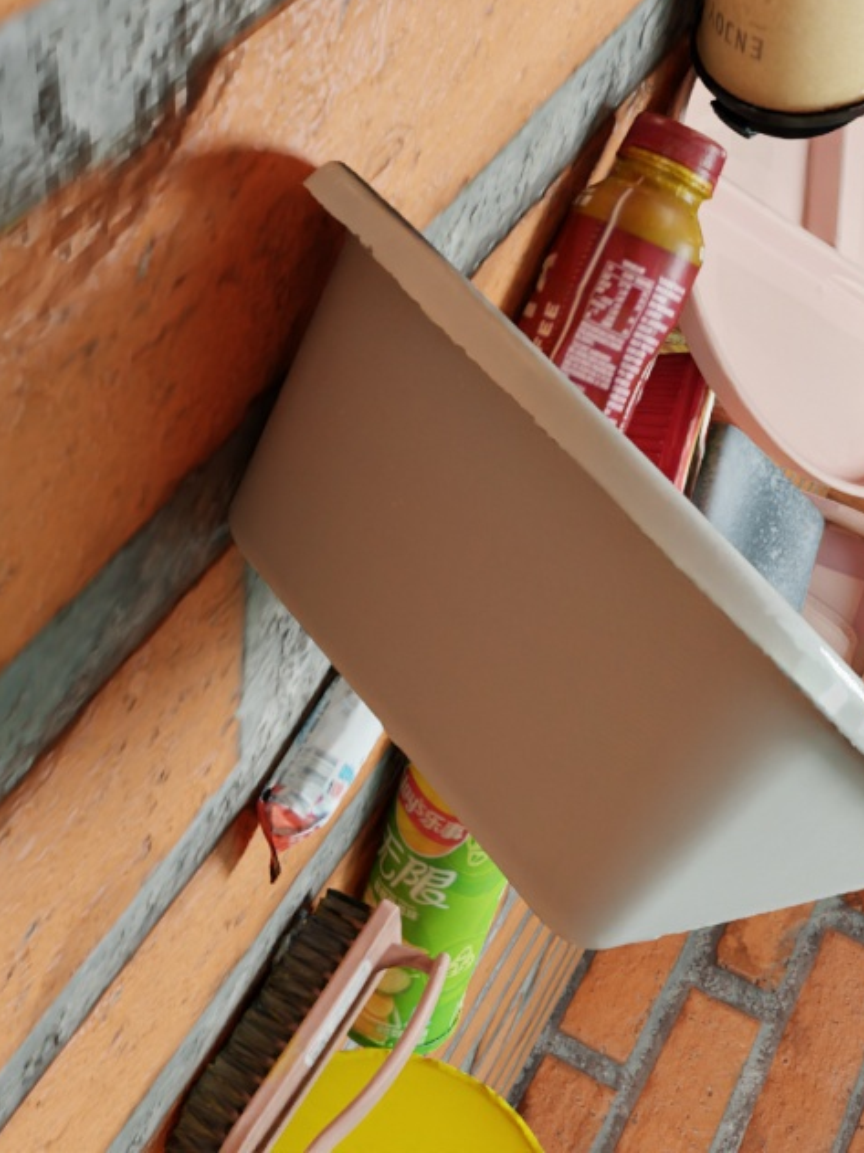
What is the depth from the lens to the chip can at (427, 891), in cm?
84.5
